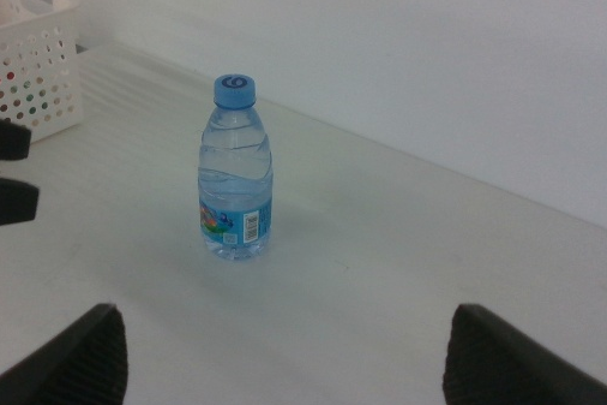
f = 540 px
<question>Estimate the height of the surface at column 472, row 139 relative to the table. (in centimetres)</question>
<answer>4.6 cm</answer>
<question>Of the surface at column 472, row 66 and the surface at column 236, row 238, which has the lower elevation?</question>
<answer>the surface at column 236, row 238</answer>
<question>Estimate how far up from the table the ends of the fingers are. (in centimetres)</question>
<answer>25.6 cm</answer>
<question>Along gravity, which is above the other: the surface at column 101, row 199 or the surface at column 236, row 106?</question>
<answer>the surface at column 236, row 106</answer>
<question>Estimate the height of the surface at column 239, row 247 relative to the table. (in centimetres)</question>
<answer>2.3 cm</answer>
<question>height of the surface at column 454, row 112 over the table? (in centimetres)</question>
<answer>7.0 cm</answer>
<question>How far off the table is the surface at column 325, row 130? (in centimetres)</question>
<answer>0.0 cm</answer>
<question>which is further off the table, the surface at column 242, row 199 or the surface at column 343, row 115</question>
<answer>the surface at column 242, row 199</answer>
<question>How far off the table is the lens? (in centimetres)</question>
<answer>35.4 cm</answer>
